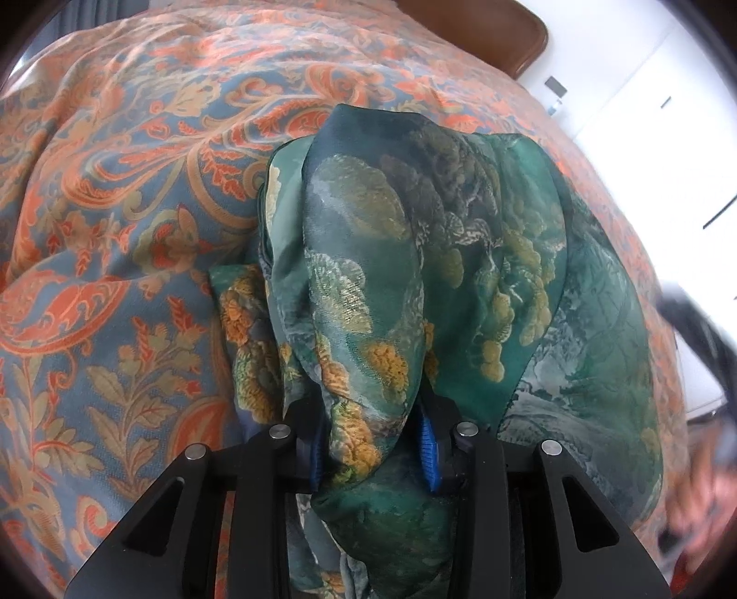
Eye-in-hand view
Input: Give me the depth of the spot at pixel x=341, y=297.
Output: 9.0 centimeters
Input: Is distance camera to the spot at pixel x=411, y=525 smaller than 3.6 centimeters?
Output: No
Input: Report the depth value at the spot at pixel x=372, y=196.
Output: 9.6 centimeters
Input: Of the two, the spot at pixel x=293, y=207 and the spot at pixel x=567, y=148, which is closest to the camera?
Output: The spot at pixel x=293, y=207
